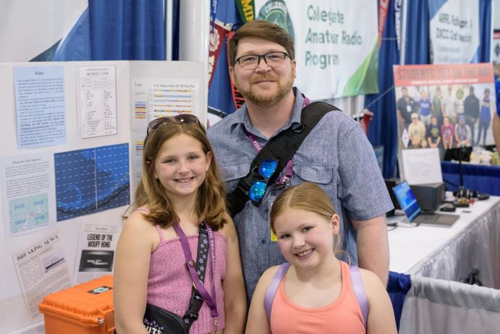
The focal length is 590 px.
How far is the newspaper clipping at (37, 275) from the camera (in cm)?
211.5
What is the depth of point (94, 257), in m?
2.303
